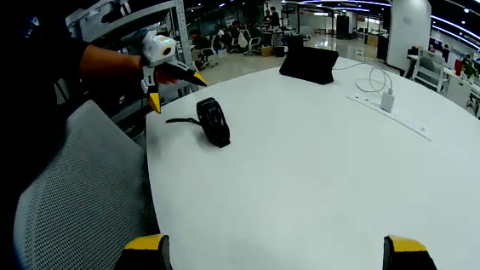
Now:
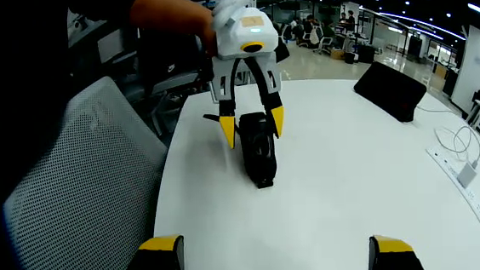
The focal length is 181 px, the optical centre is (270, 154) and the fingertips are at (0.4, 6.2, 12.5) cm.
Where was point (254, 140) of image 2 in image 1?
[210, 113]
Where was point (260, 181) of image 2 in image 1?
[219, 144]
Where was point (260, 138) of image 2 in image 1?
[213, 110]
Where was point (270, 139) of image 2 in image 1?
[220, 111]
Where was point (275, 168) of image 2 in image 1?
[229, 133]
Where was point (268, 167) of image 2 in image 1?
[224, 132]
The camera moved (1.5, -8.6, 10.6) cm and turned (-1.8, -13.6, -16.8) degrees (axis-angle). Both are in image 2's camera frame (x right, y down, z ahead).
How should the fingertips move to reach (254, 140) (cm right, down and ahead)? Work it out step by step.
Match in image 1: (210, 113)
Lens distortion: too large to triangulate
Depth ≈ 23.5 cm
Right of the camera = (x − centre x) × depth / focal length = (254 − 270) × 23.5 / 181 = -2.1 cm
Down from the camera = (y − centre y) × depth / focal length = (140 − 154) × 23.5 / 181 = -1.8 cm
From the fingertips = (right, down, depth) − fingertips = (-2.1, -1.8, 23.5) − (0.4, 6.2, 12.5) = (-2.5, -8.0, 11.0) cm
Is that point where the fingertips would close? no
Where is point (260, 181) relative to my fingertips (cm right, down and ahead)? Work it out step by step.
Match in image 1: (219, 144)
Lens distortion: small
With the camera's turn undone = (219, 144) rotated by (1.8, 13.6, 16.8) degrees = (268, 131)
Parallax in y = 131 − 181 = -50 px
Pixels from centre = 131 − 154 = -23 px
Depth = (focal length × move down − pixels from centre × move ahead) / parallax = (181 × (-8.6) − (-23) × 10.6) / (-50) = (-1556.6 − (-243.8)) / (-50) = -1312.8 / (-50) = 26.3 cm
Right of the camera ≈ -1.6 cm
Down from the camera ≈ 4.0 cm
From the fingertips = (right, down, depth) − fingertips = (-1.6, 4.0, 26.3) − (0.4, 6.2, 12.5) = (-2.0, -2.2, 13.8) cm
Is that point where the fingertips would close? no
